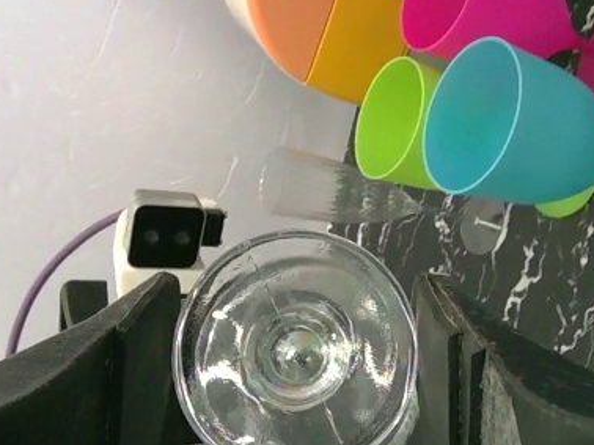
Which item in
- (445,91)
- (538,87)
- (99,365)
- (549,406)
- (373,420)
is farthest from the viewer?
(445,91)

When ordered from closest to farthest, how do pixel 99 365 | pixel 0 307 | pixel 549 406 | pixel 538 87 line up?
pixel 549 406, pixel 99 365, pixel 538 87, pixel 0 307

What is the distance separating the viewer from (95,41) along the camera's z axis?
2.420 feet

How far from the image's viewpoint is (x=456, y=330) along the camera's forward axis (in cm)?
10.2

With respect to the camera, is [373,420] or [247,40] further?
[247,40]

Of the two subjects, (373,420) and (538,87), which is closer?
(373,420)

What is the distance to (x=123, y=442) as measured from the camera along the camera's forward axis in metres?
0.10

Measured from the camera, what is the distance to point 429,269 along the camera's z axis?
24.14 inches

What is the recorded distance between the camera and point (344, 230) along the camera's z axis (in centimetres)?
80.3

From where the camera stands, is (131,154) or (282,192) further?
(131,154)

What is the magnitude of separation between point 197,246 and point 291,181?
113 millimetres

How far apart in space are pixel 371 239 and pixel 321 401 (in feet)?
1.97

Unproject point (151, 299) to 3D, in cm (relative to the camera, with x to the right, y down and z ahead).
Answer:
(-2.7, 1.5, 12.0)

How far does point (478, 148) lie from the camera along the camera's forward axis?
14.37 inches

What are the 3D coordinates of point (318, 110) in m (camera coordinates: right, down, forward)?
(0.030, -0.152, 0.842)

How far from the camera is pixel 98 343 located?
9.6cm

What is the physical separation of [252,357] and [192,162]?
684 mm

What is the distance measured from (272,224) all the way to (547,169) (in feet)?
1.87

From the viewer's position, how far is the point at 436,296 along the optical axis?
12.2cm

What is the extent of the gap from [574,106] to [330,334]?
0.23 metres

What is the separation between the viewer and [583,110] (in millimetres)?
308

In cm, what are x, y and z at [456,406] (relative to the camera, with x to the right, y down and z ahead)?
(2.6, 3.0, 9.9)

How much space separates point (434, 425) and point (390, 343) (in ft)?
0.08
